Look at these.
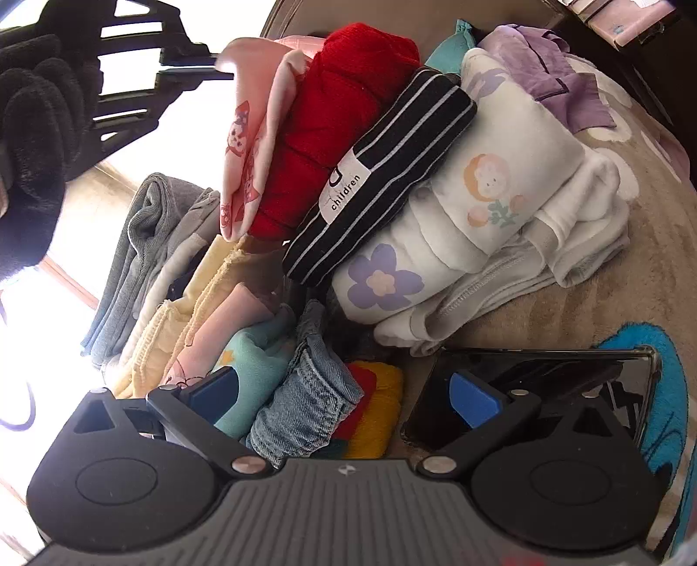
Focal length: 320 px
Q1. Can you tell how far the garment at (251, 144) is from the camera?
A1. 17.7 cm

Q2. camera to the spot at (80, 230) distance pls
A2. 154.4 cm

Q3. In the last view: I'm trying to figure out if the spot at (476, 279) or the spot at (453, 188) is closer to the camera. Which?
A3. The spot at (453, 188)

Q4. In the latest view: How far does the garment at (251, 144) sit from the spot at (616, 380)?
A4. 22.7 cm

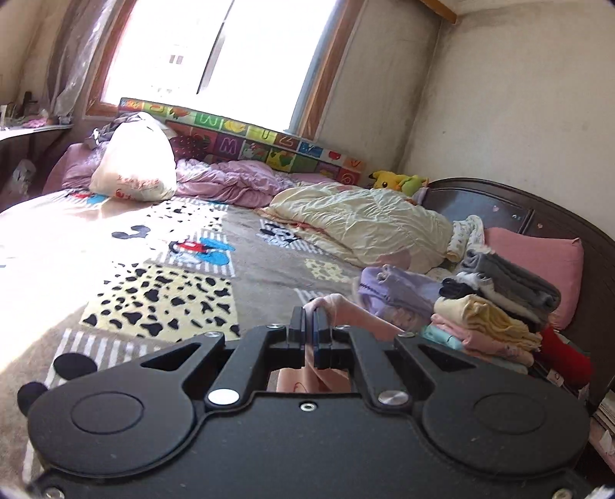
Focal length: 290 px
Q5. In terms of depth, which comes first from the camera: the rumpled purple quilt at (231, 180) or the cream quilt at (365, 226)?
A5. The cream quilt

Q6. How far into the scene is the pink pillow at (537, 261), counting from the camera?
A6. 83.1 cm

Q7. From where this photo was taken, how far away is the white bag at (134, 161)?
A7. 96.2 cm

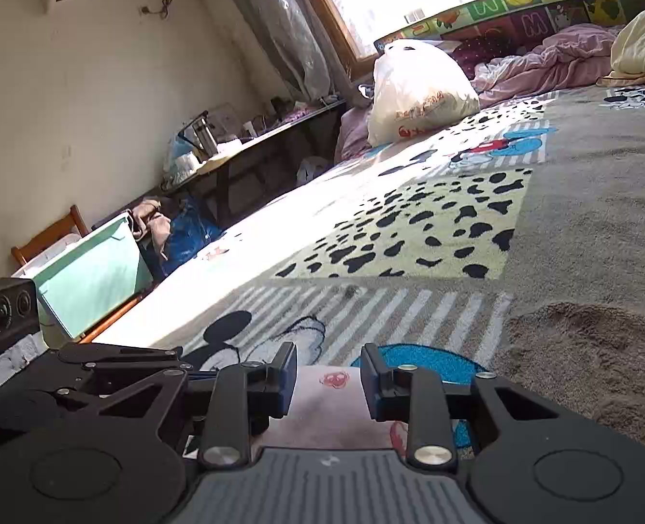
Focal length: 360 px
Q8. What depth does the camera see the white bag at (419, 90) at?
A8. 95.4 cm

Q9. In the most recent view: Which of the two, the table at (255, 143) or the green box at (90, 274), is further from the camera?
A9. The table

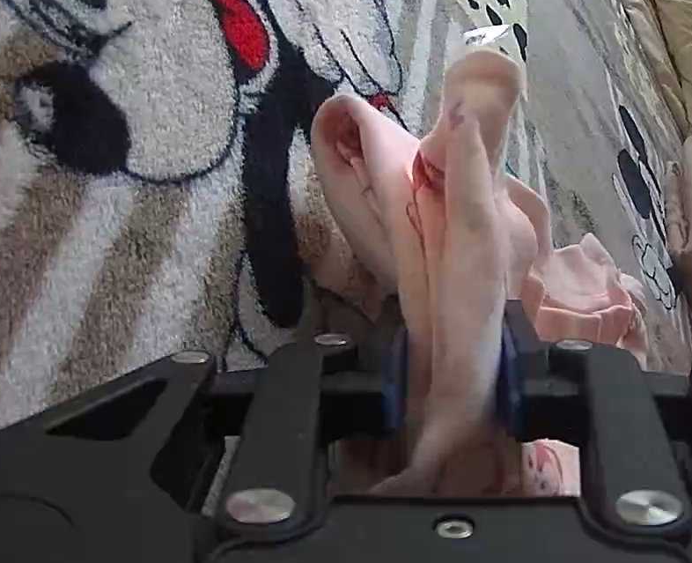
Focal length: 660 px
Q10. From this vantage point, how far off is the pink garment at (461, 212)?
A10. 13.6 cm

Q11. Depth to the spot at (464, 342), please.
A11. 12.9 cm

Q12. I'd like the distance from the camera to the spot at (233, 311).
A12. 15.9 cm

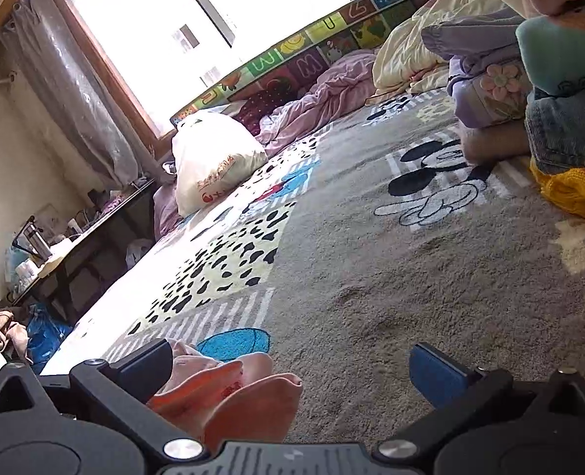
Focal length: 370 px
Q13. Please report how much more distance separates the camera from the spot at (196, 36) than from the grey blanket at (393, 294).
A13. 141.7 cm

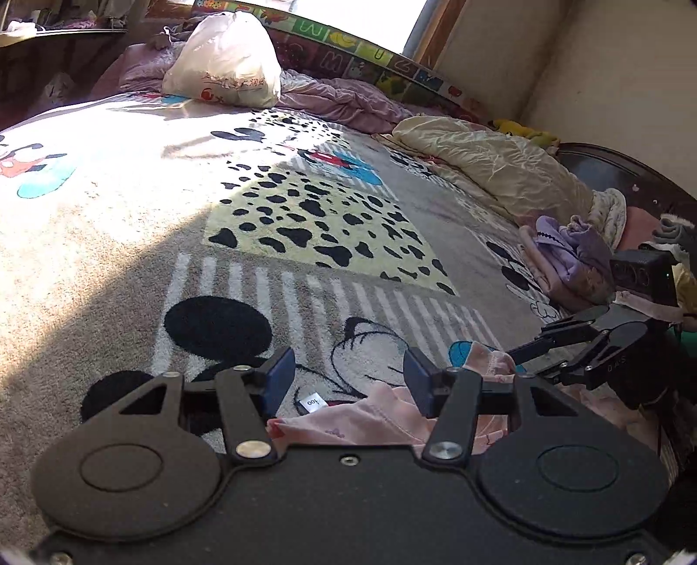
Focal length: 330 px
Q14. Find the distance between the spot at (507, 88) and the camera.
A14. 156.2 cm

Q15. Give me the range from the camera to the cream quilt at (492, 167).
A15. 93.2 cm

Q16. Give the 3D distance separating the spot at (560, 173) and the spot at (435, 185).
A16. 54.4 cm

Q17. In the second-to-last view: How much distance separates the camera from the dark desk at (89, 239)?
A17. 152.6 cm

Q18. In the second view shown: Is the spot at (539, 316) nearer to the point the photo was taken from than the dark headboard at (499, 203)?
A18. Yes

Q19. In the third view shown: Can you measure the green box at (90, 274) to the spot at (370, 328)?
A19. 122.2 cm

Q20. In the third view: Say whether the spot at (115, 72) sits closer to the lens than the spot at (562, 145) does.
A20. No

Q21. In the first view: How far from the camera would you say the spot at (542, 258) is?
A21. 15.1 cm

